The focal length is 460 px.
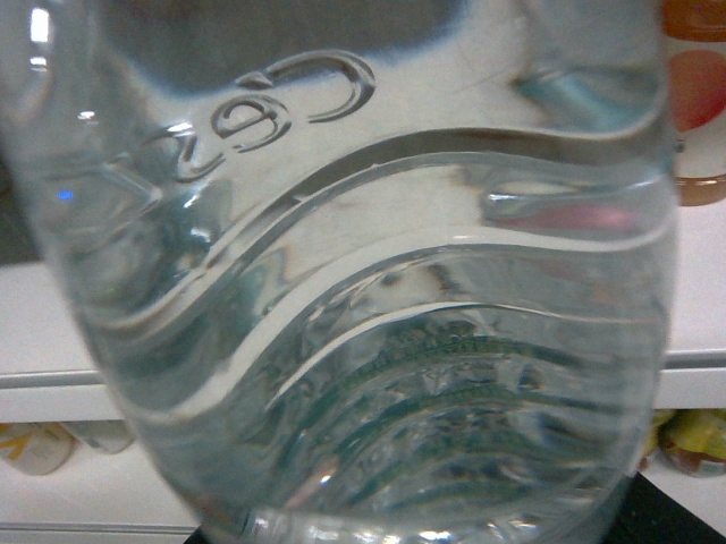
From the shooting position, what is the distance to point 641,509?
6.9 cm

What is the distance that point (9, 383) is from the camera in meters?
0.30

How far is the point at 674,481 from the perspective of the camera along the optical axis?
1.404 feet

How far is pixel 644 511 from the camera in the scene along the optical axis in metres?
0.07

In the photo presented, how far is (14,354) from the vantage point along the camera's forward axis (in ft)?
1.07

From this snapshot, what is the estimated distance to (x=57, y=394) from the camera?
29.6cm
